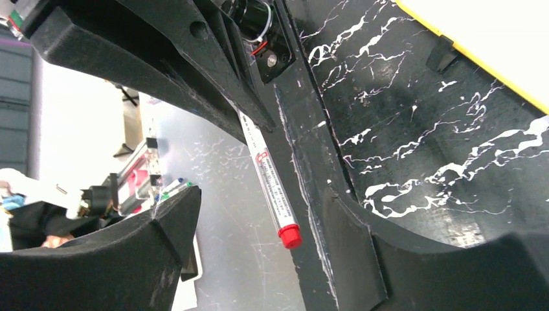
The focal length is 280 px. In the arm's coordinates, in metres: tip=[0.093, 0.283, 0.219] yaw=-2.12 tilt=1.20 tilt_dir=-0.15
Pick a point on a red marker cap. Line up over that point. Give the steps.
Red marker cap: pixel (289, 233)
Going straight down, the gripper lands at: (405, 196)
Offset right in the image ≈ 0.023 m (as if seen from straight overhead; perspective puts the point's pixel left of the landing spot)
Offset up in the image ≈ -0.020 m
Image right, in the arm's axes = (cos(yaw), sin(yaw)) = (cos(-2.12), sin(-2.12)) = (-0.522, -0.853)
Image up, in the arm's axes = (-sin(yaw), cos(yaw)) = (0.853, -0.522)
Move = offset right × image right + offset up × image up = 0.023 × (-0.522, -0.853) + (-0.020) × (0.853, -0.522) = (-0.029, -0.009) m
Goal = tip + move = (0.093, 0.283) + (-0.029, -0.009) = (0.064, 0.274) m
Length of the move = √((-0.029)² + (-0.009)²) = 0.030 m
Lined up before moving (within 0.02 m)? 0.030 ≥ 0.02, so no
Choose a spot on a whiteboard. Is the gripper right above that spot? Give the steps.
Whiteboard: pixel (496, 29)
Going straight down, the gripper lands at: (405, 196)
Offset right in the image ≈ 0.094 m
Offset up in the image ≈ 0.132 m
Image right, in the arm's axes = (cos(yaw), sin(yaw)) = (cos(-2.12), sin(-2.12)) = (-0.522, -0.853)
Image up, in the arm's axes = (-sin(yaw), cos(yaw)) = (0.853, -0.522)
Move = offset right × image right + offset up × image up = 0.094 × (-0.522, -0.853) + 0.132 × (0.853, -0.522) = (0.064, -0.149) m
Goal = tip + move = (0.093, 0.283) + (0.064, -0.149) = (0.157, 0.134) m
Length of the move = √(0.064² + (-0.149)²) = 0.162 m
Lined up (within 0.02 m)? 0.162 ≥ 0.02, so no
